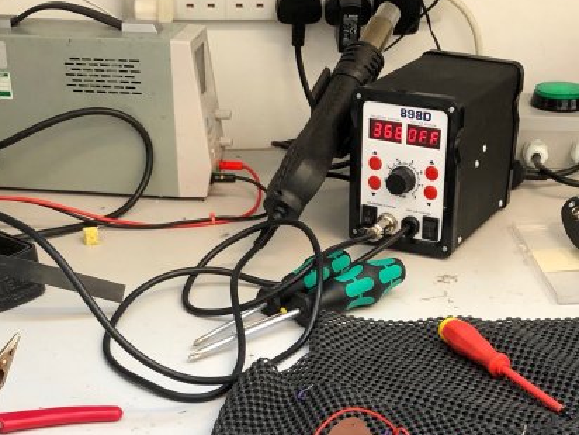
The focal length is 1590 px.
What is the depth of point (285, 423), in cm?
130.8
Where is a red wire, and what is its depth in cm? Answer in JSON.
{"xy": [129, 223], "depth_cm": 169.5}
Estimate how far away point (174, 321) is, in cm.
151.6
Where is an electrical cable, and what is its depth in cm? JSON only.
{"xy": [138, 292], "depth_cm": 152.7}
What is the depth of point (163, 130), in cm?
171.0
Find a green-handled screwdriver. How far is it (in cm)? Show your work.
Pixel: (330, 297)
Endpoints: (190, 354), (404, 266)
Apparent size = √((404 - 190)² + (354 - 266)²) = 231 px
Physical size ≈ 21.9 cm
Distance = focal length × physical size / apparent size = 1590 × 21.9 / 231 = 150.7 cm
